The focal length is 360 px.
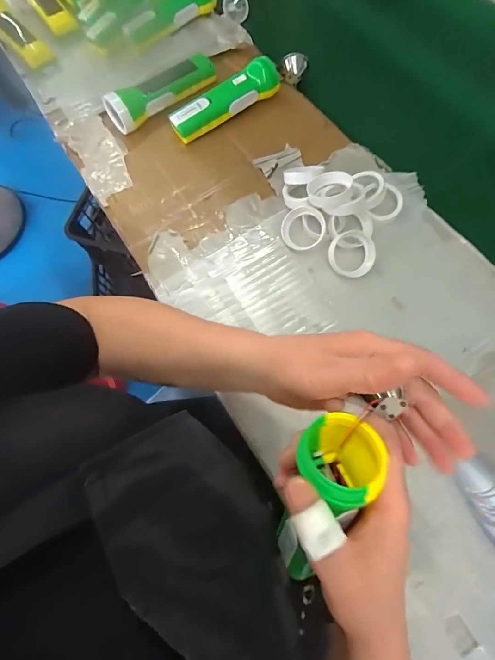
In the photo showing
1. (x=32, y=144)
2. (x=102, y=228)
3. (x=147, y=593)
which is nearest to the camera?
(x=147, y=593)

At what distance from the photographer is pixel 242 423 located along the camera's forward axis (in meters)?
0.381

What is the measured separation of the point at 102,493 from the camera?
0.203 meters

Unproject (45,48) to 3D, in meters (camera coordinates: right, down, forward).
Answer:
(-0.314, -0.444, 0.530)

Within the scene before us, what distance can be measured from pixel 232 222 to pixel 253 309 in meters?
0.126

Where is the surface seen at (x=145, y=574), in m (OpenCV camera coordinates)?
(-0.049, 0.117, 0.192)

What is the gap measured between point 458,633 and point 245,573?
22.2 cm

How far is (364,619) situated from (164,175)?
49.2 cm

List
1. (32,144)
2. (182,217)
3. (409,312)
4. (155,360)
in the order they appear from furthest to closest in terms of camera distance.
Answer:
(32,144)
(182,217)
(409,312)
(155,360)

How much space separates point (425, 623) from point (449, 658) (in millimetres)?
28

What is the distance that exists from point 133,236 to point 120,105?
0.187 m

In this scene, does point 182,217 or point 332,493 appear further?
point 182,217

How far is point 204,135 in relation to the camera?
19.19 inches

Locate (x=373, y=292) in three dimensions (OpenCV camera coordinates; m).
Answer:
(0.148, -0.048, 0.405)

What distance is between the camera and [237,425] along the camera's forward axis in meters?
0.386

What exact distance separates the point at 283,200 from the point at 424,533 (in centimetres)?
38.3

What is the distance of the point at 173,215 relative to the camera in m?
0.455

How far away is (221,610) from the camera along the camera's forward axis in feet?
0.674

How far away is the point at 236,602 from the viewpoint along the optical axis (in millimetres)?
216

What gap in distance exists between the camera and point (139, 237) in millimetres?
453

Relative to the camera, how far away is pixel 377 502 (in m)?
0.222

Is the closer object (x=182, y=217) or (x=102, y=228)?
(x=182, y=217)

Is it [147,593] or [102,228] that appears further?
[102,228]
